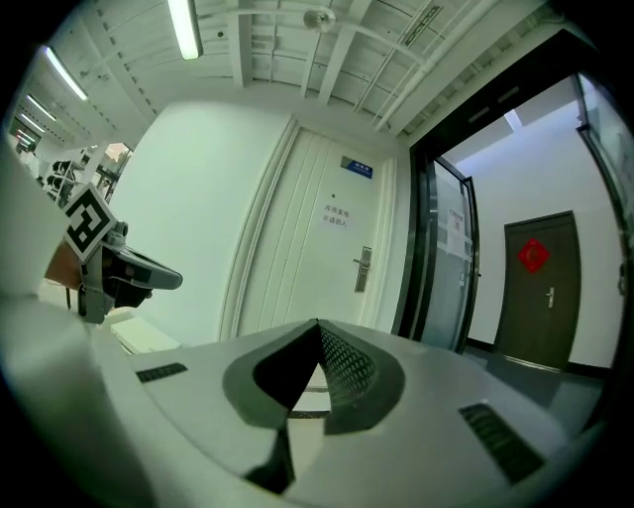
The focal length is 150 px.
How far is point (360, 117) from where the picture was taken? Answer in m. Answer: 1.229
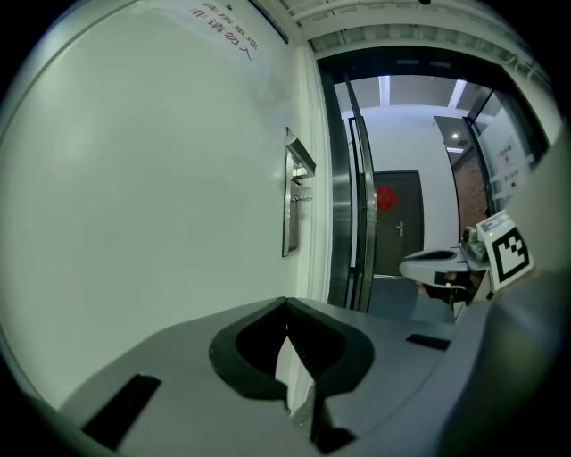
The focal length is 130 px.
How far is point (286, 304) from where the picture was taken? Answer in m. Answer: 0.097
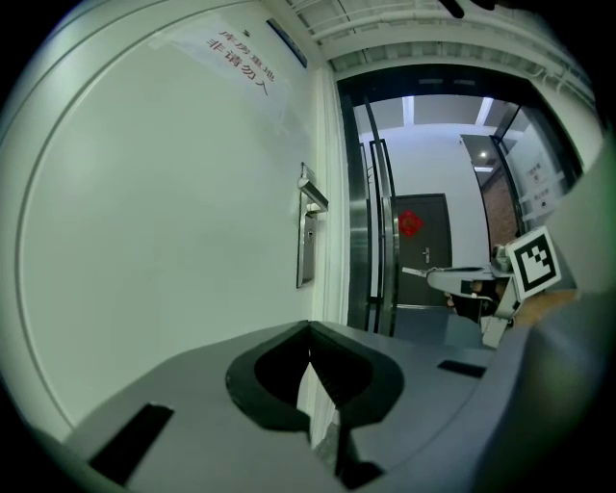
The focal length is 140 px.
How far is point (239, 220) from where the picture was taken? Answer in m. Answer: 0.215
